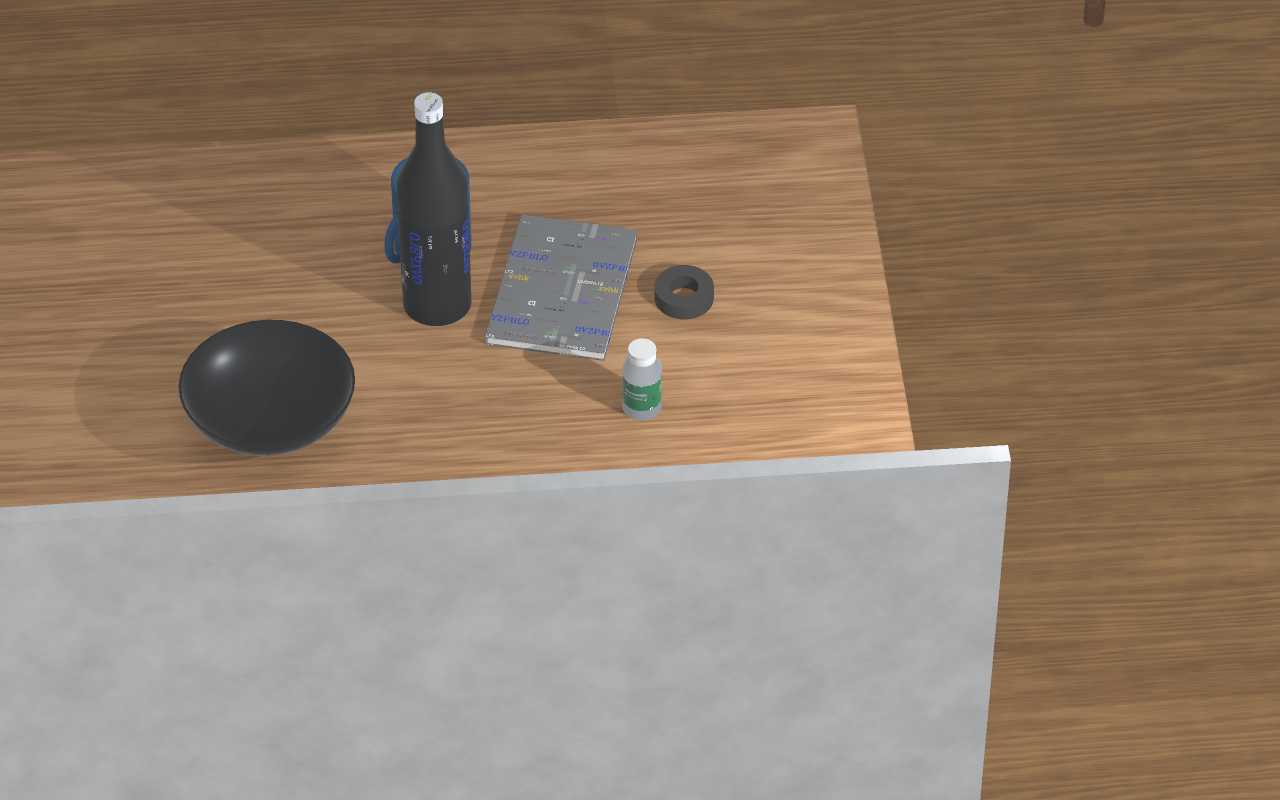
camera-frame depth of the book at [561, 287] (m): 5.0
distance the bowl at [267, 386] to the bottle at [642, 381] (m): 0.4
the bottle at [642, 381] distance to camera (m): 4.9
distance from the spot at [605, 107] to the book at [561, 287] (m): 1.2
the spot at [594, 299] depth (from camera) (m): 5.0
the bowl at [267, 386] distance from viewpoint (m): 4.9
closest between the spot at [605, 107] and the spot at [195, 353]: spot at [195, 353]
